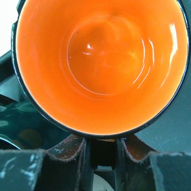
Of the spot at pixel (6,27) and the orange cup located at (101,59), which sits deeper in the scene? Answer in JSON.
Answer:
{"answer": "spot at pixel (6,27)"}
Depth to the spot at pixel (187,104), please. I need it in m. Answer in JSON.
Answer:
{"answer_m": 0.177}
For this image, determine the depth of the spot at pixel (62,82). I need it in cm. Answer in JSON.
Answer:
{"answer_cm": 11.8}
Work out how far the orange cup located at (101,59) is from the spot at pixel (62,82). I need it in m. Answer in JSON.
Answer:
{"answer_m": 0.034}
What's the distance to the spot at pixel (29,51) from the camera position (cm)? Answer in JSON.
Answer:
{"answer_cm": 9.8}
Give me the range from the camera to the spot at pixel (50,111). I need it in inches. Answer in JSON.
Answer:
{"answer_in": 3.8}
